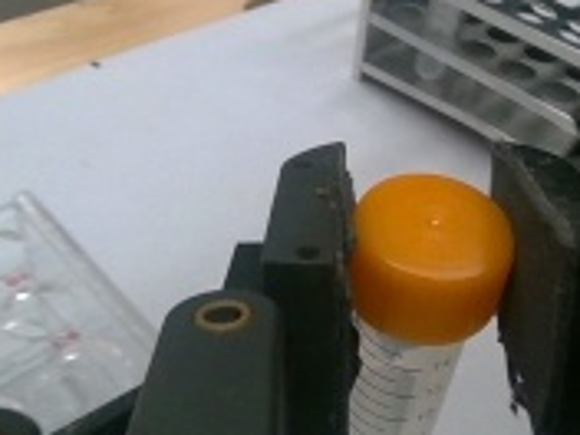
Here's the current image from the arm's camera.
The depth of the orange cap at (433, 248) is 88 mm.
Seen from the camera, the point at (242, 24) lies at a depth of 430 mm.
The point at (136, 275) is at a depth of 283 mm.
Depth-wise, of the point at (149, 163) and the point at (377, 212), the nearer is the point at (377, 212).
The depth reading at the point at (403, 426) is 105 mm.
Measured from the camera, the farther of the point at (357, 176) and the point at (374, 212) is the point at (357, 176).
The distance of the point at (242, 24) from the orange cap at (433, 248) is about 365 mm.
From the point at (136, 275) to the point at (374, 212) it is 204 mm.
